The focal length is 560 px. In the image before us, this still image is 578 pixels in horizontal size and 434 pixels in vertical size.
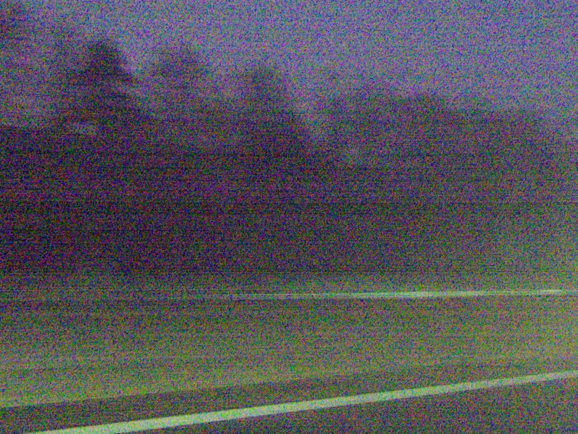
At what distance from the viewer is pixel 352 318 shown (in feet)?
24.2

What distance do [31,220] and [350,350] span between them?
26112 mm

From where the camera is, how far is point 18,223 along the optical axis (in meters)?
30.6

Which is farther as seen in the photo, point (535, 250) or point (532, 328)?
point (535, 250)

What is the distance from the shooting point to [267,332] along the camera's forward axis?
270 inches

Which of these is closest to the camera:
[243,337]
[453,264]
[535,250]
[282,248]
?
[243,337]

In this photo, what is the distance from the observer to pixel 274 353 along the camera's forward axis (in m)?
6.82

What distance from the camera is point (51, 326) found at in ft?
19.7

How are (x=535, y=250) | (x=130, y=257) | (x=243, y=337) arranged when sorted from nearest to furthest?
(x=243, y=337), (x=130, y=257), (x=535, y=250)

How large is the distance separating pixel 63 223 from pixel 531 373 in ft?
91.7

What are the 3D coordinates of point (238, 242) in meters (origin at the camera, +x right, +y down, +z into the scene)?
(-2.99, 1.53, 34.59)

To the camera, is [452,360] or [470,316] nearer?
[452,360]

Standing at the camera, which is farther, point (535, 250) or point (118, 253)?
point (535, 250)

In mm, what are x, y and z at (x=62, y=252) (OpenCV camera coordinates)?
(-11530, 1789, 30397)

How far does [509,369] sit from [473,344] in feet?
3.56

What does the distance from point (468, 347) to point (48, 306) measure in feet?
17.8

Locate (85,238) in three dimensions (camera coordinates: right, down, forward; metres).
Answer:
(-10.54, 1.15, 30.84)

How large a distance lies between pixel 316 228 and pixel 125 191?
40.5 feet

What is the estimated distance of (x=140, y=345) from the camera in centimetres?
628

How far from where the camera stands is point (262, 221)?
119ft

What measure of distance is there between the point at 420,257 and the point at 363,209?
8.62 meters

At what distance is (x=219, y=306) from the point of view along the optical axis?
6745mm

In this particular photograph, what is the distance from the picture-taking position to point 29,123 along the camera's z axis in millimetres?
40259
